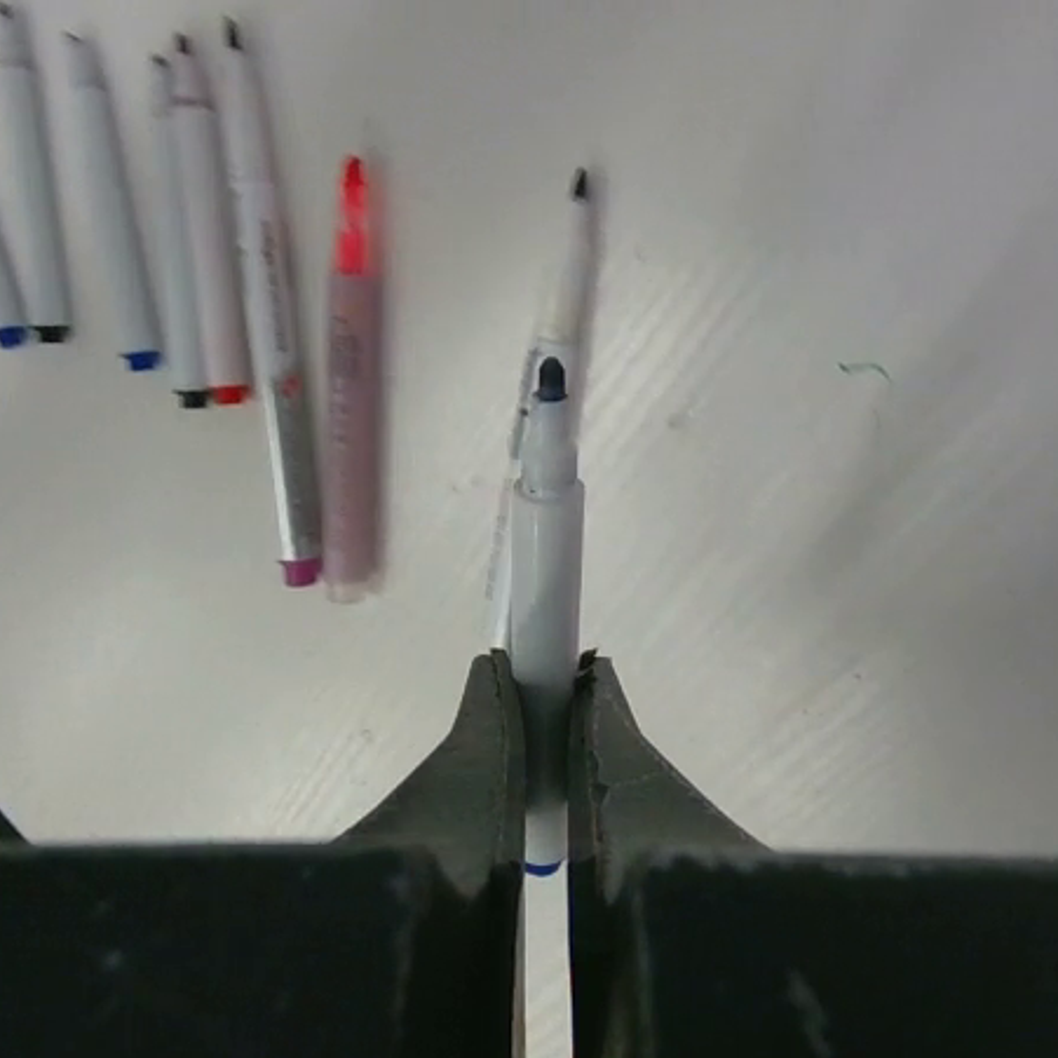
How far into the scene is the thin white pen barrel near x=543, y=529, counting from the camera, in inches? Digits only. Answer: 4.4
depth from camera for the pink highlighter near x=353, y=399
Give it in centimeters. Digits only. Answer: 21.8
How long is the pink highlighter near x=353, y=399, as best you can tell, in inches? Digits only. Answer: 4.1
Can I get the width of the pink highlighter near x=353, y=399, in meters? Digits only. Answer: 0.013
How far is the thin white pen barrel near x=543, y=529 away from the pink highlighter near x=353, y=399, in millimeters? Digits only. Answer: 121
